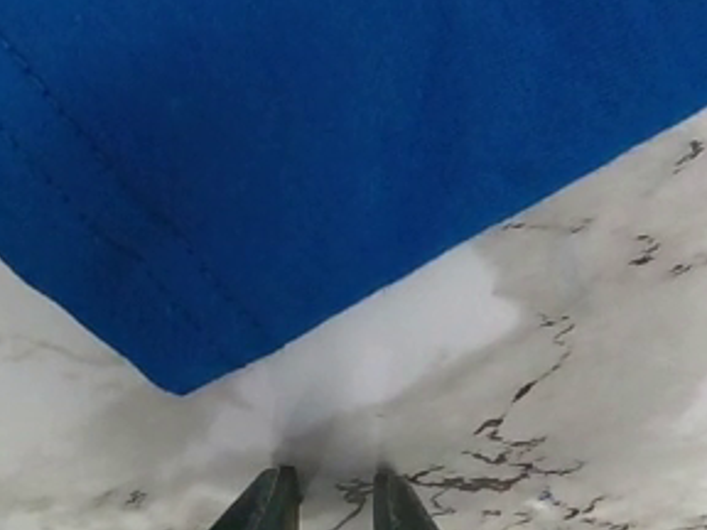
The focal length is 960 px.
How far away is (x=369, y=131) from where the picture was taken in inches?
4.50

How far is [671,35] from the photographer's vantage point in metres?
0.105

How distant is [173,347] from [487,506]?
0.180 ft

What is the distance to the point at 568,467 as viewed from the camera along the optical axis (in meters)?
0.142

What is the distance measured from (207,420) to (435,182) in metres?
0.054

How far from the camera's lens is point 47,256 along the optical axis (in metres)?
0.129

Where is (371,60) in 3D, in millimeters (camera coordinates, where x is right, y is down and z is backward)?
(2, -23, -110)

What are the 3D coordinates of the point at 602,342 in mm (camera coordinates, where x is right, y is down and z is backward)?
(34, 11, -131)

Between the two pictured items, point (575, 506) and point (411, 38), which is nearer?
point (411, 38)

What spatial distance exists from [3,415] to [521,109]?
0.301ft

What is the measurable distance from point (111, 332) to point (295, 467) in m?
0.036

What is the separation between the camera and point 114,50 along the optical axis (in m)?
0.113

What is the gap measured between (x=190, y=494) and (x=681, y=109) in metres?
0.093

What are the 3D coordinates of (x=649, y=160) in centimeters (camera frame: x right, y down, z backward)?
(3.6, -1.2, -11.7)

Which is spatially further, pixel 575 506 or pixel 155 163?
pixel 575 506

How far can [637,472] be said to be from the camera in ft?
0.463

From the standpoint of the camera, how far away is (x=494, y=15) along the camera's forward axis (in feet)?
0.350

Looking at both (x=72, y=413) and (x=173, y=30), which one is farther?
(x=72, y=413)

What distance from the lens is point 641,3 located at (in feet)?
0.339

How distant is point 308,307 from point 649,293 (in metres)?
0.045

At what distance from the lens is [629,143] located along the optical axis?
11.1cm
